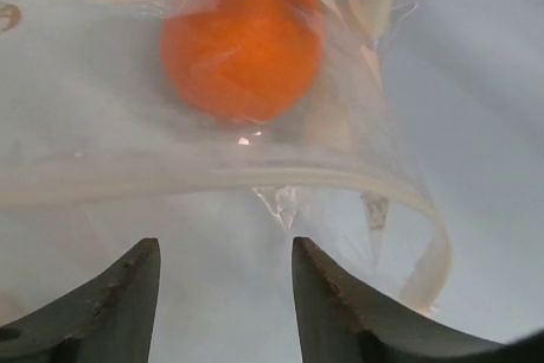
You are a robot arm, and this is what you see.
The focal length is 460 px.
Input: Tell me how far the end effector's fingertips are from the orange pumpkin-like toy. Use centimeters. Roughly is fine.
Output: 10cm
